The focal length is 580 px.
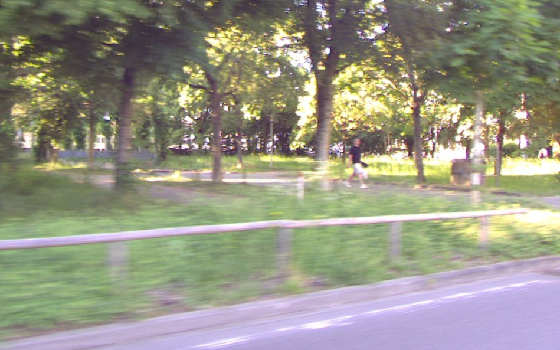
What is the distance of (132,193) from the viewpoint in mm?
12592

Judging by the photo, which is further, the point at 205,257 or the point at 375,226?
the point at 375,226

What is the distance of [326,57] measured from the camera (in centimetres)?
1586

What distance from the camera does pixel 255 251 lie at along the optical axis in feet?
25.1

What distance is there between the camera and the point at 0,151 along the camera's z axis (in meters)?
11.5

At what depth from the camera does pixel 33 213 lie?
37.5 ft

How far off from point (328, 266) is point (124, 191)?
6.50 metres

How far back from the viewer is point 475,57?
10.4 metres

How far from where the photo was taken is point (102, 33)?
34.6ft

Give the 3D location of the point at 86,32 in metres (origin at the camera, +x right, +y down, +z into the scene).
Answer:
(-3.44, -2.45, 9.88)

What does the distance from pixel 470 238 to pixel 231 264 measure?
413 centimetres

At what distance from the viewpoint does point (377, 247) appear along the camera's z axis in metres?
8.48

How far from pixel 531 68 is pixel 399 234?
443 cm

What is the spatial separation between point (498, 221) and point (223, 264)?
517 cm

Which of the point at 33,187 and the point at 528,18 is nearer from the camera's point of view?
the point at 528,18

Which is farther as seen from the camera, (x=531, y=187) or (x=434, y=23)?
(x=531, y=187)

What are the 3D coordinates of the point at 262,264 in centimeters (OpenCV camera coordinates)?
(-24, 104, 719)

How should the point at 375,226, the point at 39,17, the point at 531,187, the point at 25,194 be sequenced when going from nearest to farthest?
the point at 375,226, the point at 39,17, the point at 25,194, the point at 531,187

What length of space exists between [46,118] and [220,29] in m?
22.3

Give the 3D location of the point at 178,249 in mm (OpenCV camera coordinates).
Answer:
(-1224, 861, 6919)

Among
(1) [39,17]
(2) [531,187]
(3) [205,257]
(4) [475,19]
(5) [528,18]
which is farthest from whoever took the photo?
(2) [531,187]

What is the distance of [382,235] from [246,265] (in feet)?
8.39

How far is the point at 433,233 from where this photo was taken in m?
9.50
